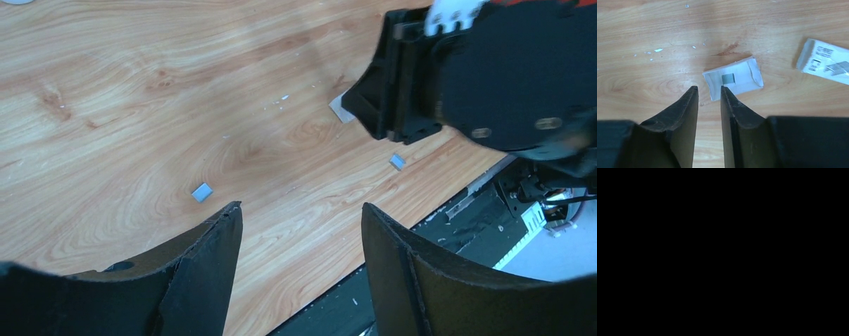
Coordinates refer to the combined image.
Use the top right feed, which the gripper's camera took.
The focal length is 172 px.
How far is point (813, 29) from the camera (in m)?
0.162
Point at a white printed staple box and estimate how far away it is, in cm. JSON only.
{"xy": [835, 62], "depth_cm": 15.0}
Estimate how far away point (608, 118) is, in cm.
21.0
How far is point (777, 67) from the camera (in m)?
0.175
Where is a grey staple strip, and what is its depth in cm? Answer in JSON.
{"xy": [728, 79], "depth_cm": 17.5}
